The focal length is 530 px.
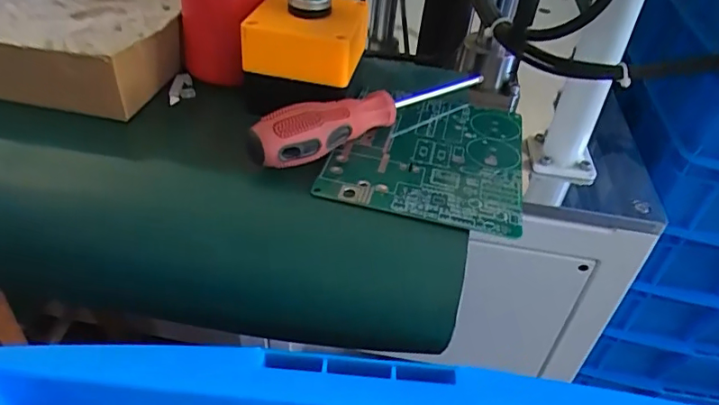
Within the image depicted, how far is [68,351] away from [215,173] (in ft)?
0.413

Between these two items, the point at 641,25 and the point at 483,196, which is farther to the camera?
the point at 641,25

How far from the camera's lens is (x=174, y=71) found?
16.22 inches

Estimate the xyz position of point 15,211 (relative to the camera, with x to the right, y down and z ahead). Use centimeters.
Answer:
(-21.5, 0.6, 33.6)

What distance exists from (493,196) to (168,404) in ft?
0.716

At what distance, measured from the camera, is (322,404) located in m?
0.283

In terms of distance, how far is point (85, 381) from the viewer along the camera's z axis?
0.285 metres

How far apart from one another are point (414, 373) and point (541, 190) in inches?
12.41

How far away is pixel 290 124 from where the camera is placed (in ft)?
1.021

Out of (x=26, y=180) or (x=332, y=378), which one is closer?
(x=332, y=378)

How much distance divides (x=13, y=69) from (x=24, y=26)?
0.135 meters

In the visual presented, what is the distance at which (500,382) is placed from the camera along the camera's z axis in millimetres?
293

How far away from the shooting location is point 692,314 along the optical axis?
78.2cm

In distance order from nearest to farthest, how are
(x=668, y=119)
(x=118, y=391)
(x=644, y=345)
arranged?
(x=118, y=391), (x=668, y=119), (x=644, y=345)

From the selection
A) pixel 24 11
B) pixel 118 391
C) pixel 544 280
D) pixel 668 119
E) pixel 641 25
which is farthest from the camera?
pixel 641 25

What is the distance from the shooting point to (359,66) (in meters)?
0.404

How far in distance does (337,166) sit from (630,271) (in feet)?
1.160

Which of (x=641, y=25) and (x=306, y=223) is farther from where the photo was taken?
(x=641, y=25)

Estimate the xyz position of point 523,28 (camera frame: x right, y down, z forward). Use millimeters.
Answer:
(92, -98, 300)

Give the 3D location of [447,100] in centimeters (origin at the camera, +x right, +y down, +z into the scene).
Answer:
(6.8, -7.9, 41.2)

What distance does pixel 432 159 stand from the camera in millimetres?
350

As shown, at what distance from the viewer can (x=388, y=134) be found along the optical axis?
375 mm

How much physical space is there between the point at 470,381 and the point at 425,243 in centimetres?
7.9
